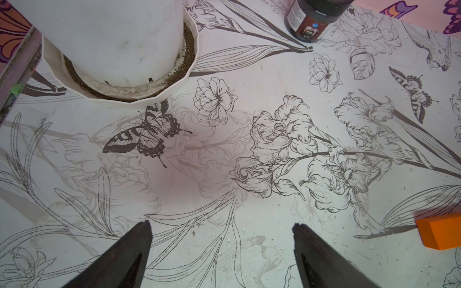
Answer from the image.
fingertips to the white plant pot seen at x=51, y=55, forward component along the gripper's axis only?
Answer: ~5.2 in
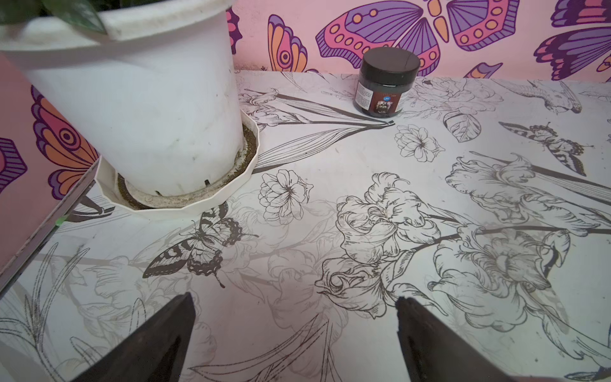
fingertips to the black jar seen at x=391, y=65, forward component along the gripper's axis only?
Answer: ~9.1 in
